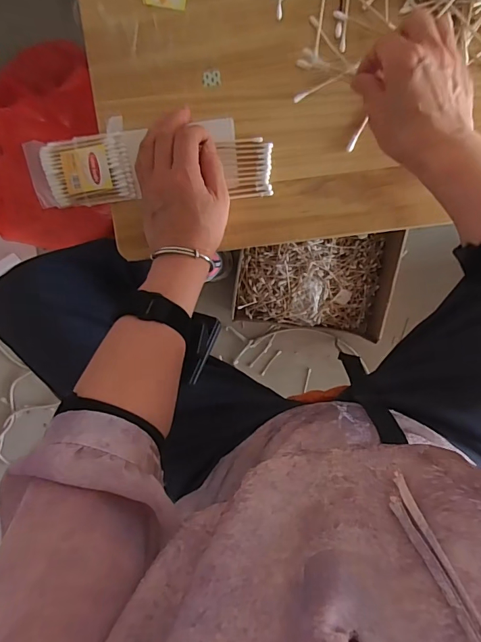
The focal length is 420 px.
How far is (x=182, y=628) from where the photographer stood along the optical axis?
0.180 metres

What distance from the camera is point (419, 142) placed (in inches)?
12.29

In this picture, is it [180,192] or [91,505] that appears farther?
[180,192]

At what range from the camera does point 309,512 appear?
22.9 centimetres

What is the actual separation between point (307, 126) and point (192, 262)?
0.566 ft

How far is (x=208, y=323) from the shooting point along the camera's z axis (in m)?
0.404

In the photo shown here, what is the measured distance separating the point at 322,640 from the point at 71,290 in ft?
1.537

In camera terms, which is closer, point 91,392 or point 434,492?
point 434,492

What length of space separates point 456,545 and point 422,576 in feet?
0.069

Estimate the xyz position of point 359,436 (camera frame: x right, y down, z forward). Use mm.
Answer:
(96, 94, 339)

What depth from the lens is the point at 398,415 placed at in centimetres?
39.6

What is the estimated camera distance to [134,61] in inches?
15.54

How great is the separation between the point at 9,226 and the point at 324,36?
2.276 ft

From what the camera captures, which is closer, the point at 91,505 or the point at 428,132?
the point at 91,505

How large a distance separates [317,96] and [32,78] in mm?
671

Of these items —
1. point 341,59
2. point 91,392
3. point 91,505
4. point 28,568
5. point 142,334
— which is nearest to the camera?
point 28,568

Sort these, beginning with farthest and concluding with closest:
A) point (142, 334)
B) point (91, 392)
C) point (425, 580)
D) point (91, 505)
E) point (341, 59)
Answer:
point (341, 59), point (142, 334), point (91, 392), point (91, 505), point (425, 580)

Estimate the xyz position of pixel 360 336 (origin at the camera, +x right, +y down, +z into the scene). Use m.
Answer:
(0.255, 0.034, 0.885)

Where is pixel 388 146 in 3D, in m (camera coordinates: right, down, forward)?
(0.121, -0.142, 0.340)

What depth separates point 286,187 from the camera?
1.349 feet

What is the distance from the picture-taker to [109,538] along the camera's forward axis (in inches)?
9.50

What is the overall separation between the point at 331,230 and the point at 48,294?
1.133ft

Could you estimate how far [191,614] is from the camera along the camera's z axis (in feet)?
0.604
